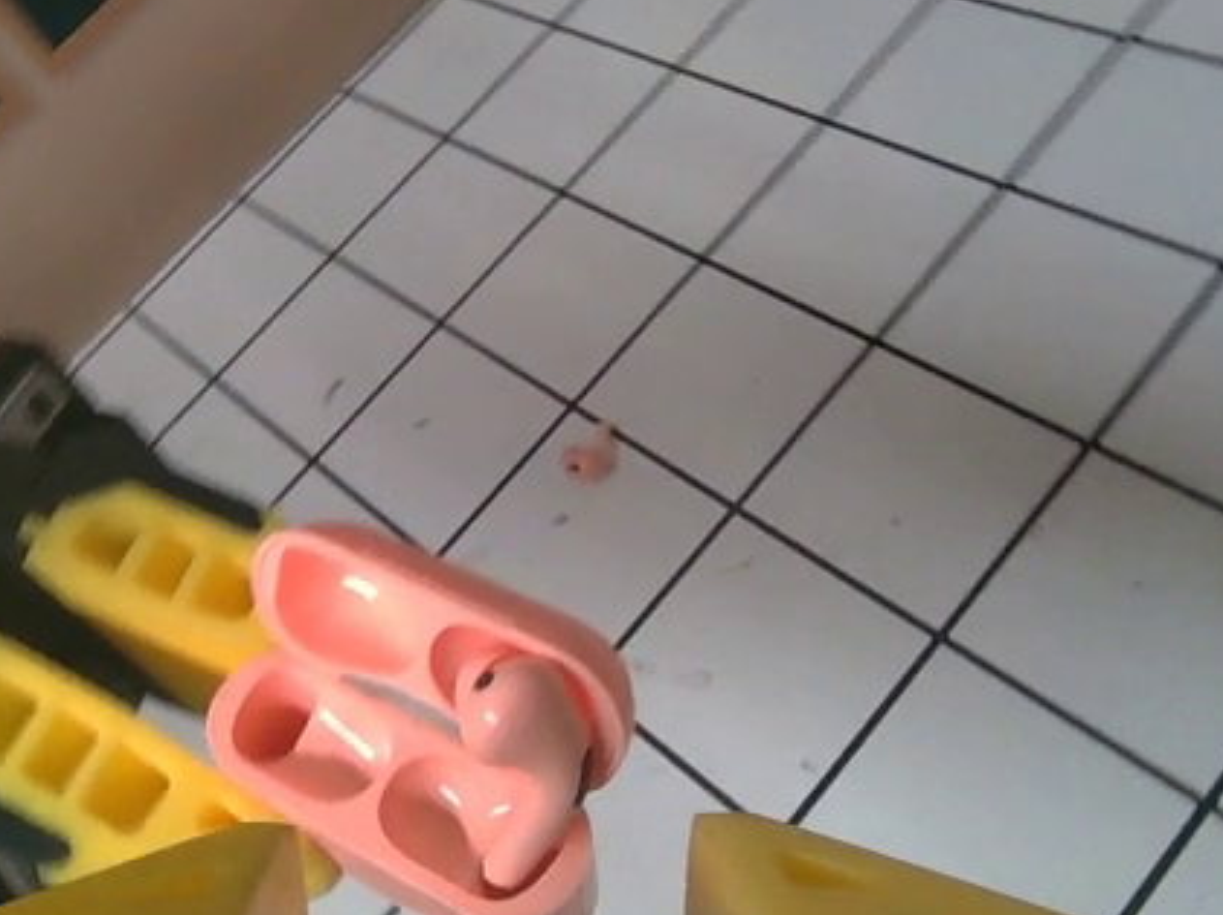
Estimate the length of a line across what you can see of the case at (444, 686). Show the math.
True span: about 4.3 cm
Edge pixels: (359, 874), (492, 584)
Apparent span = sqrt((492 - 359)^2 + (874 - 584)^2) = 319 px
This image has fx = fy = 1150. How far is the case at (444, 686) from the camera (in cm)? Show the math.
Distance = focal length * true span / apparent span = 1150 * 4.3 / 319 = 15.5 cm
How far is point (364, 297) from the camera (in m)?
0.648
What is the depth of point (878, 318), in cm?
51.6
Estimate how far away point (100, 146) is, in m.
0.741
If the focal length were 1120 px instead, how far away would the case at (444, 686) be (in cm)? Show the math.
Distance = focal length * true span / apparent span = 1120 * 4.3 / 319 = 15.1 cm
